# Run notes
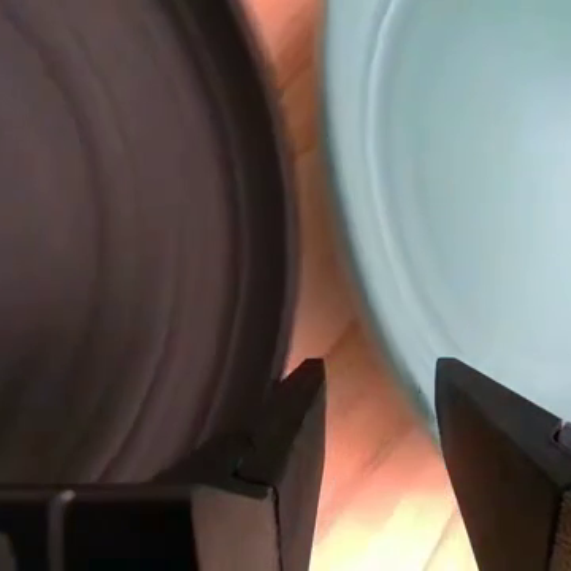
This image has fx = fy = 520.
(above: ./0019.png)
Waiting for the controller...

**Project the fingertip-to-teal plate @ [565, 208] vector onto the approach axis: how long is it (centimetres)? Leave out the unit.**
8.2

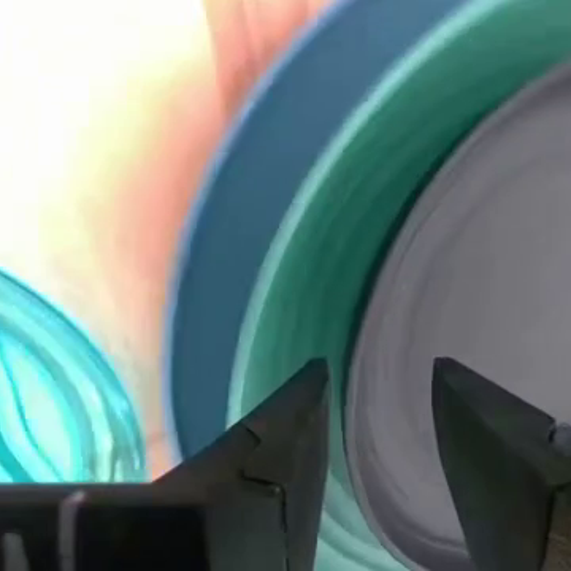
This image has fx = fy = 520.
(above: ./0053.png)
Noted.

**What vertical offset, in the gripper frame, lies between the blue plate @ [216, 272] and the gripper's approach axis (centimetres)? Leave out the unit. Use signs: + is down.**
-1.3

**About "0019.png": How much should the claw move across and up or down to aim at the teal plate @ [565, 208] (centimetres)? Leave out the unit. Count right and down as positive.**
(6.9, -1.9)

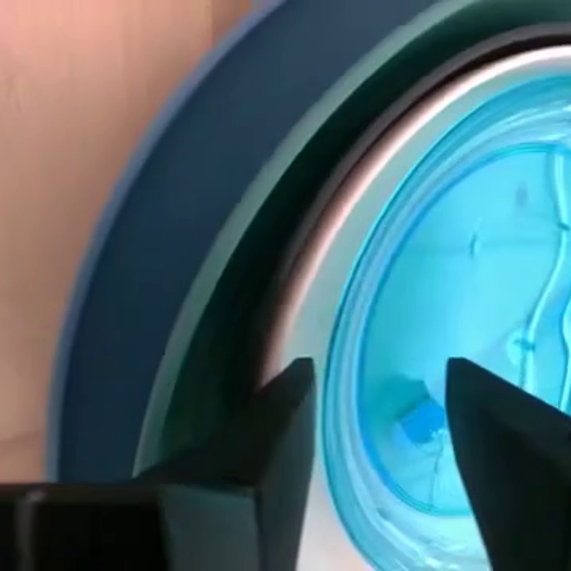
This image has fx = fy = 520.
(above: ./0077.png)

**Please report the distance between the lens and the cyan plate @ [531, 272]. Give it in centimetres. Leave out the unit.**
15.6

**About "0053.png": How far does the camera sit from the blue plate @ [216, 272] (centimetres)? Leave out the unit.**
13.1

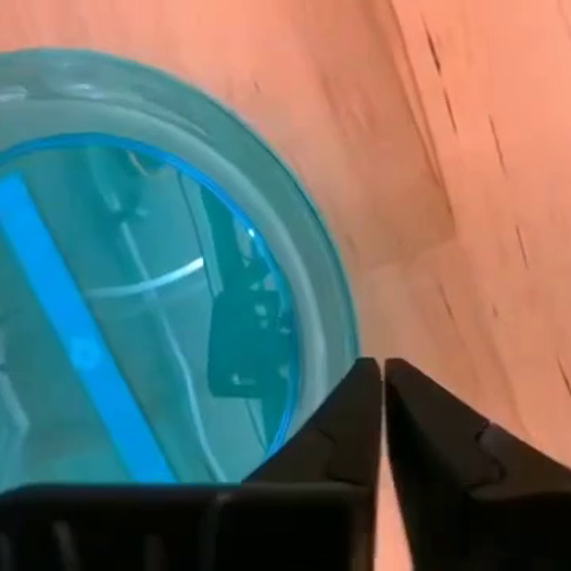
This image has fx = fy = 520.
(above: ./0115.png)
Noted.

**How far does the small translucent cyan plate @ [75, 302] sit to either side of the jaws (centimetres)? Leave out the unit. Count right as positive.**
-8.5

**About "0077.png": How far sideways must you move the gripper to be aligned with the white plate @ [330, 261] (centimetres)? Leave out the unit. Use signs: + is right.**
-1.2

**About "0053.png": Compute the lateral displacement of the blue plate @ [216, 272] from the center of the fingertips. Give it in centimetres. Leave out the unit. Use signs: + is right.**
-4.2

